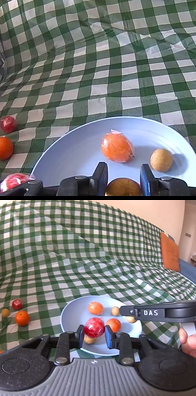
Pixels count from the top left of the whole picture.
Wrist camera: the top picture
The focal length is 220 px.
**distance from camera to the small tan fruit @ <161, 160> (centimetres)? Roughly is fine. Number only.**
24

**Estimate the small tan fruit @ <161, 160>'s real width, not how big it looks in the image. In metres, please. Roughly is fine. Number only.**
0.03

